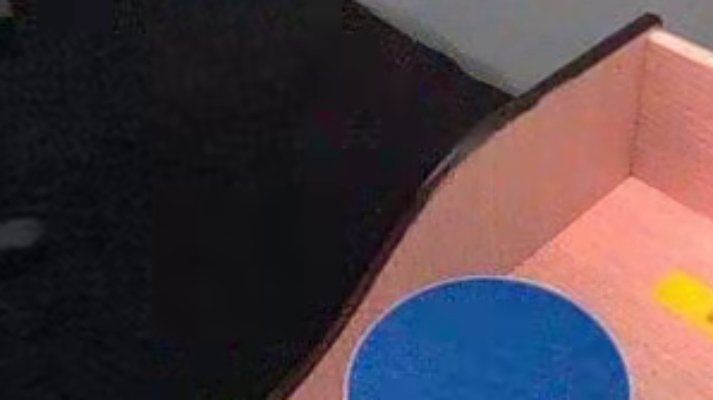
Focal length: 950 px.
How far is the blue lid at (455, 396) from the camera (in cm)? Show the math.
Real size ≈ 4.9 cm
Opposite edges: (348, 396), (628, 396)
Apparent size = 628 − 348 = 280 px
Distance from the camera = focal length × real size / apparent size = 950 × 4.9 / 280 = 16.6 cm
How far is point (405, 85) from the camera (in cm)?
48.1
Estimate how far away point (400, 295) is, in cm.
23.3
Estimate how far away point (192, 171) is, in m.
0.437
